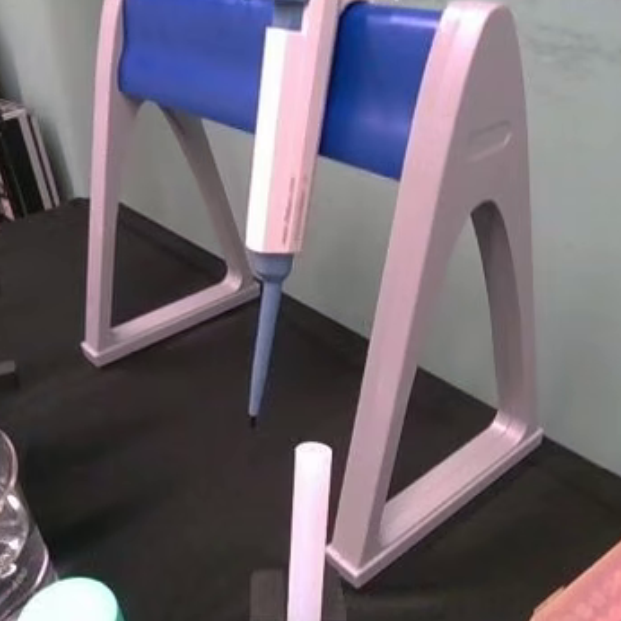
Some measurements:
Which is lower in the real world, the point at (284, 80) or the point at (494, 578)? the point at (494, 578)
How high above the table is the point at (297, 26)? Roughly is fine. 261 mm
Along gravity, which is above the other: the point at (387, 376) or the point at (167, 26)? the point at (167, 26)
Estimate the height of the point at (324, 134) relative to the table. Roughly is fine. 210 mm
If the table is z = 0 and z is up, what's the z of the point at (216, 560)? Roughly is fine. 0 mm
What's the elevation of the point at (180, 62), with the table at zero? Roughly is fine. 227 mm
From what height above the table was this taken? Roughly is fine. 321 mm
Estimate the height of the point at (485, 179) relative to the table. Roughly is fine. 200 mm
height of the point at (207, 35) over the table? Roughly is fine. 243 mm
